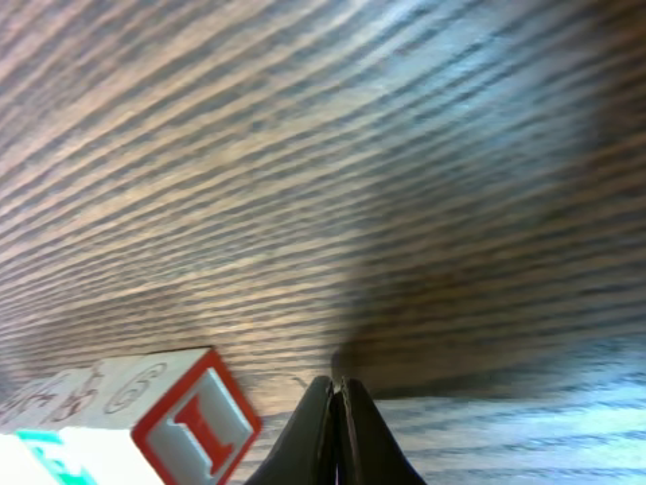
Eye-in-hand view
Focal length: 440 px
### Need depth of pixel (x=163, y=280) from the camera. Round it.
The depth is 11 centimeters.

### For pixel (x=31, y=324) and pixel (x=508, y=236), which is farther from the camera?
My answer is pixel (x=31, y=324).

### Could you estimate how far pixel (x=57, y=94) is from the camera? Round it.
The depth is 10 centimeters.

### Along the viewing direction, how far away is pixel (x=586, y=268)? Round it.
Estimated at 6 centimeters.

